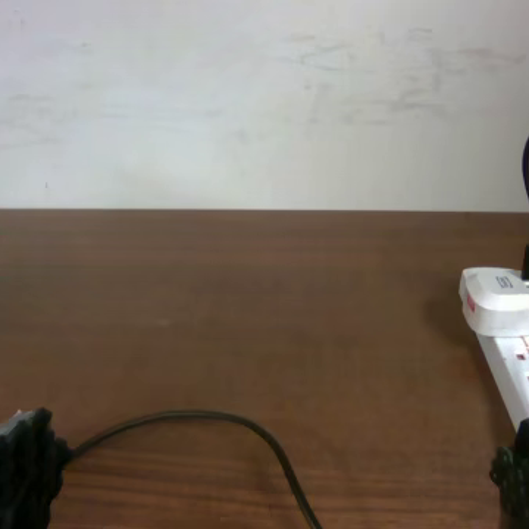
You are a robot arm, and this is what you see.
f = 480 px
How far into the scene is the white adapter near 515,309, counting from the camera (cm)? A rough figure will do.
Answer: About 34 centimetres.
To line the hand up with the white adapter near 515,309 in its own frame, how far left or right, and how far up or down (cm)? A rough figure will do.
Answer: It's 16 centimetres right and 10 centimetres down in the gripper's frame.
